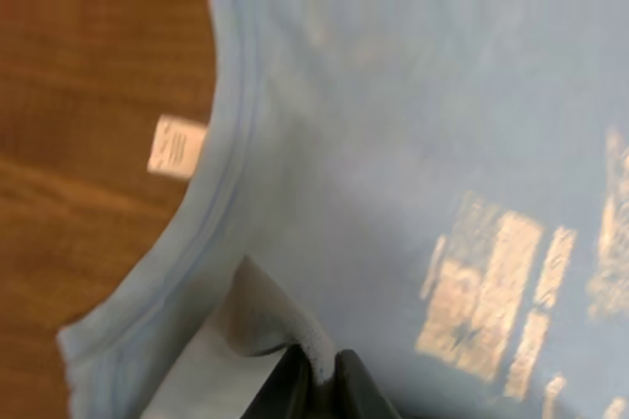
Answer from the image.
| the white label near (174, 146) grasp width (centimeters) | 2 |
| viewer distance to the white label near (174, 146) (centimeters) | 20 |
